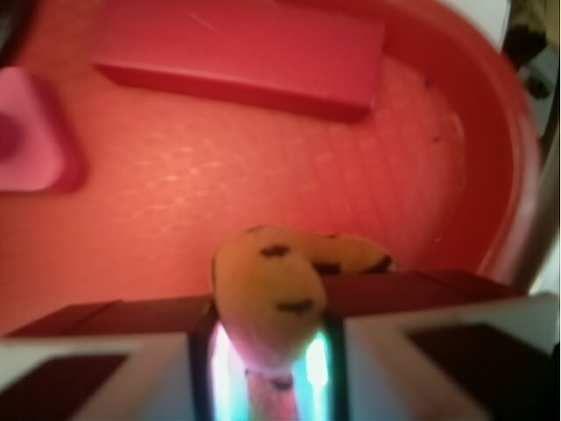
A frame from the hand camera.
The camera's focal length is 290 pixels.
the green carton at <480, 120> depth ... Not found
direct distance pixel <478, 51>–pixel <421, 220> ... 0.058 metres
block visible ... Yes
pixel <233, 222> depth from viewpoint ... 0.103 metres
